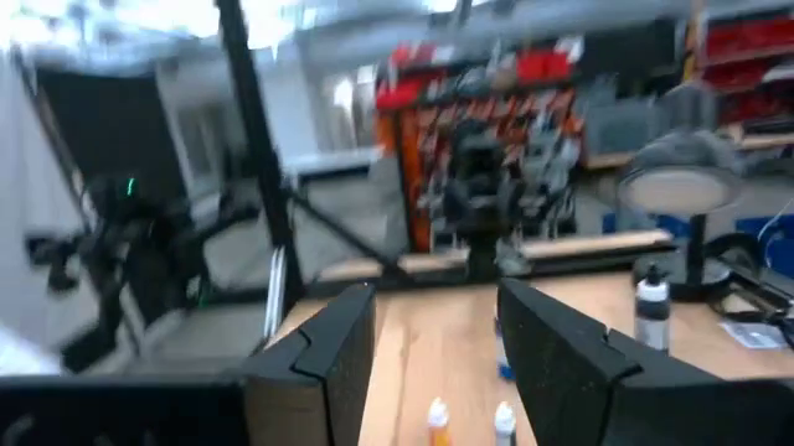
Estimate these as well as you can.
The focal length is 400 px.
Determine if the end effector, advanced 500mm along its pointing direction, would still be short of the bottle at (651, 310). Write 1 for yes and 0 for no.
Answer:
0
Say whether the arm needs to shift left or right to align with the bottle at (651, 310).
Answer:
right
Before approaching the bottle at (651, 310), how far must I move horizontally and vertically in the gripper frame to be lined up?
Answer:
right 273mm / down 191mm
